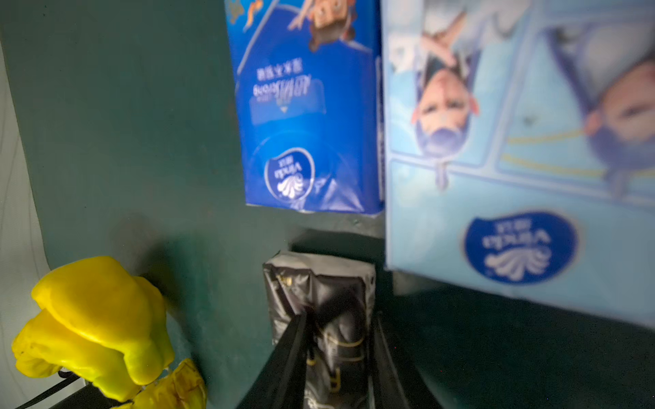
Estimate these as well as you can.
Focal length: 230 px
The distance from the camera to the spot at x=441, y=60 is 4.9 centimetres.
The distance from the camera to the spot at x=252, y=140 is 7.6 centimetres.
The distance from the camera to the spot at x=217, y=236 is 14.0 centimetres.
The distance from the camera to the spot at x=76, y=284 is 14.5 centimetres.
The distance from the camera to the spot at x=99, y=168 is 21.3 centimetres.
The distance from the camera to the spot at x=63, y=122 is 24.2 centimetres.
